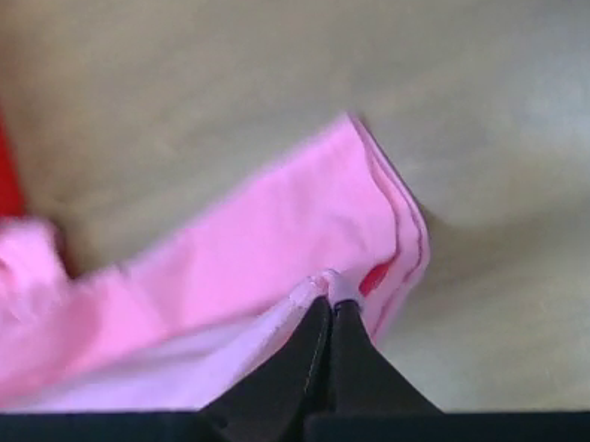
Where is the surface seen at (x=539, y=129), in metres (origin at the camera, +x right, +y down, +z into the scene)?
(0.137, -0.051, 0.316)

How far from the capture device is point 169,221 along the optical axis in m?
0.419

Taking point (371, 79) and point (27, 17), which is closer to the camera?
point (371, 79)

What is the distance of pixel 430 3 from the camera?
33.3 centimetres

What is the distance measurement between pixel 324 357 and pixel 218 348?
31.5 cm

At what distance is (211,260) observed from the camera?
408 millimetres

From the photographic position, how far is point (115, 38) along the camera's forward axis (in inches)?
16.56

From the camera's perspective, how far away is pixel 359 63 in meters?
0.354

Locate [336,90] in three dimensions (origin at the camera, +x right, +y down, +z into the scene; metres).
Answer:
(0.026, -0.080, 0.361)

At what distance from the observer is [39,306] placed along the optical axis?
0.442 meters

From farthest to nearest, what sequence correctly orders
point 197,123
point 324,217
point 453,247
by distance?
point 197,123, point 324,217, point 453,247

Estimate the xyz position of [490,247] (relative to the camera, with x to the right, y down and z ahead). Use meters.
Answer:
(0.115, 0.015, 0.334)

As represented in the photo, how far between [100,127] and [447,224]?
25.5 centimetres

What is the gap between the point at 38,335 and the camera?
1.447ft

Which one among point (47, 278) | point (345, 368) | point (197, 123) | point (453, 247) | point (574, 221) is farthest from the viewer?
point (47, 278)

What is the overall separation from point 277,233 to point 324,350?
0.920ft

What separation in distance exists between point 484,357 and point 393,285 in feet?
0.228

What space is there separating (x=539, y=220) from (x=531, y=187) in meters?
0.019

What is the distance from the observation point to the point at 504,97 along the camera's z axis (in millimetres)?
322

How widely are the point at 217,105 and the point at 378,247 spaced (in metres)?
0.143

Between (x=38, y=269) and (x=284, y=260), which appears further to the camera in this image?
(x=38, y=269)

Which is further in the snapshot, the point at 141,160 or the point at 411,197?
the point at 141,160

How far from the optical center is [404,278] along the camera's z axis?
35.5 centimetres
